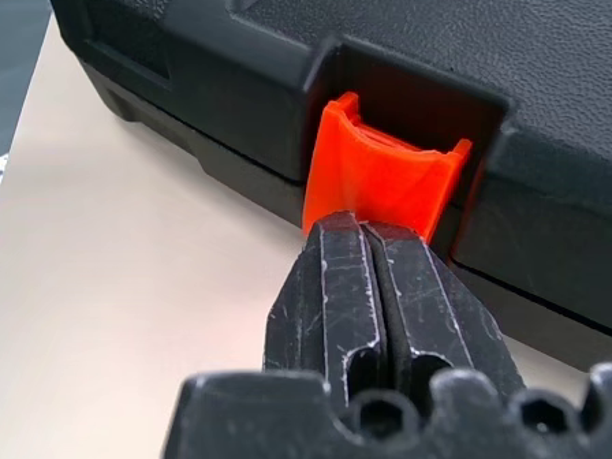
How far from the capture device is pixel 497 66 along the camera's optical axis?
3.70 inches

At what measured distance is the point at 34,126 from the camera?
18.7 centimetres

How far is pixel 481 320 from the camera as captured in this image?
68 mm

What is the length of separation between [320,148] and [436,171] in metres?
0.022

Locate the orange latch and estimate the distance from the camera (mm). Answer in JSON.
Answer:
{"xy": [385, 168], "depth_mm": 91}

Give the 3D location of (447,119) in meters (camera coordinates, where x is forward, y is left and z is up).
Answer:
(0.097, -0.026, 0.020)

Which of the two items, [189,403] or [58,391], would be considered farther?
[58,391]

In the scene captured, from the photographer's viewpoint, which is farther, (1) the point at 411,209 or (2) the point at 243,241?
(2) the point at 243,241

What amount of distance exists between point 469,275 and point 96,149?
129 millimetres

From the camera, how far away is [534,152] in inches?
3.37

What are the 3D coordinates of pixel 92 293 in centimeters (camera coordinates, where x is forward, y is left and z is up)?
(15.1, 5.9, -1.7)

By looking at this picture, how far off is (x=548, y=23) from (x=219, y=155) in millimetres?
83

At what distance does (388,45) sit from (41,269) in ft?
0.382

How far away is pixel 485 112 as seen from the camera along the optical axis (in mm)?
92

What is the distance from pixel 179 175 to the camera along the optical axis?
6.79 inches

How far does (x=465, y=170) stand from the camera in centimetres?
9.9

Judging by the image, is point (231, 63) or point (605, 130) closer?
point (605, 130)

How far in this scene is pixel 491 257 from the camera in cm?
10.5
